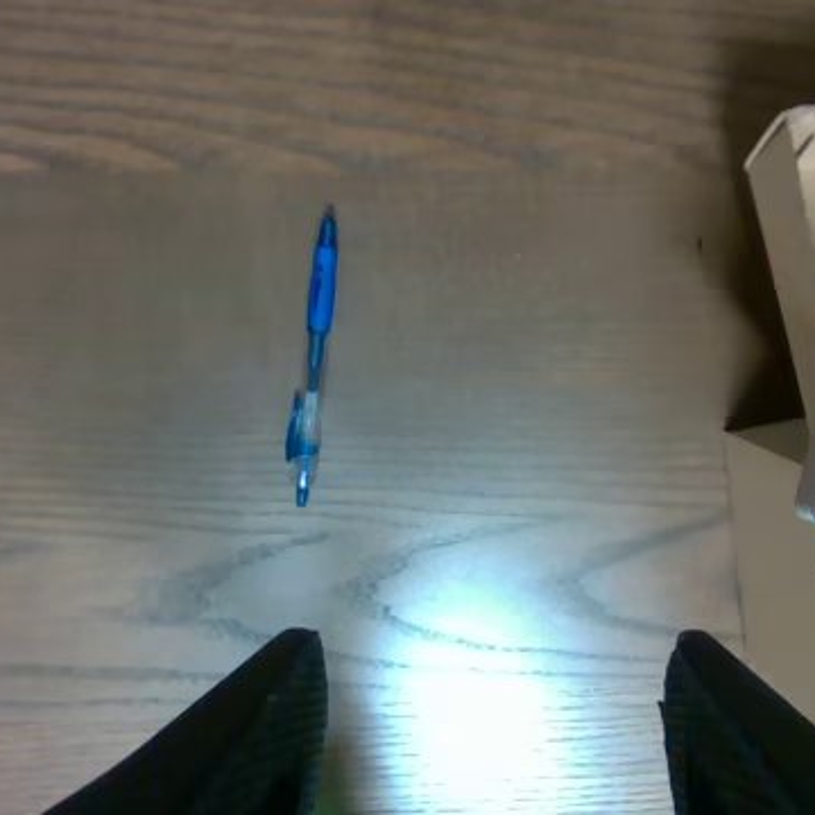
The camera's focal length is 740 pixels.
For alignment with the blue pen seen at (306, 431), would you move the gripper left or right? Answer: Left
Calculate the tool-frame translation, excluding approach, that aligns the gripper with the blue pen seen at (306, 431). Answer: 91 millimeters to the left / 100 millimeters down
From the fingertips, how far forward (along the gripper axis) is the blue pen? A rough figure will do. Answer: Approx. 255 millimeters
